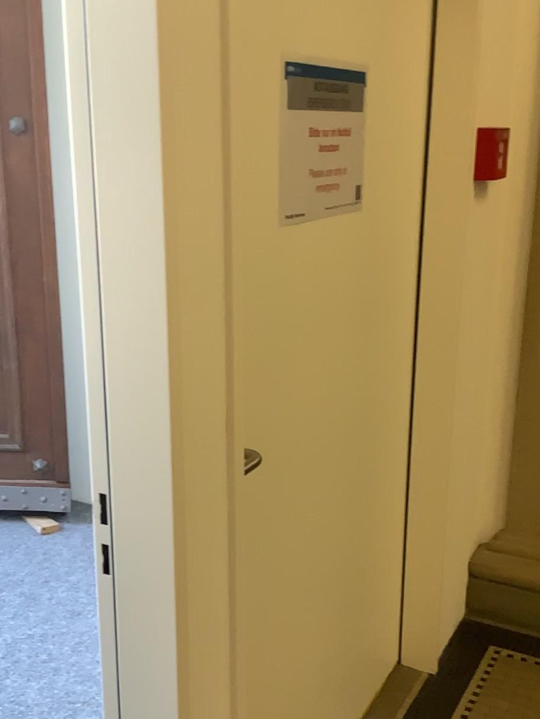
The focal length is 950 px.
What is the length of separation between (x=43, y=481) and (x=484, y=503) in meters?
1.68

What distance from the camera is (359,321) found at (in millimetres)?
2175

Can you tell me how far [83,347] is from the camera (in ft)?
4.30

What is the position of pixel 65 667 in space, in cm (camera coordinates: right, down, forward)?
(-59, 90, 275)

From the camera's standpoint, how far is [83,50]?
1.20 metres

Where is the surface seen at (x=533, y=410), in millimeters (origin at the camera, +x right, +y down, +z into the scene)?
(824, 159, 2946)

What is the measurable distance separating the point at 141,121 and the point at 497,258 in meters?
1.91

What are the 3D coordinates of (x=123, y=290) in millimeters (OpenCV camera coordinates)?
(-191, -90, 1236)

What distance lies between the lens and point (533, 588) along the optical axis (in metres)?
2.99

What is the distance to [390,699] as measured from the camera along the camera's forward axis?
2.62 meters

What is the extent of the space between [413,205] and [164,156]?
131 cm

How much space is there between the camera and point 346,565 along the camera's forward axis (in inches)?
91.9

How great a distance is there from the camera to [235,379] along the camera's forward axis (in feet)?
4.88

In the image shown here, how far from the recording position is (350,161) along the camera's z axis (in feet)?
6.61

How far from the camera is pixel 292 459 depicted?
1933mm

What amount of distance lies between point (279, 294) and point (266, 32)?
464 mm
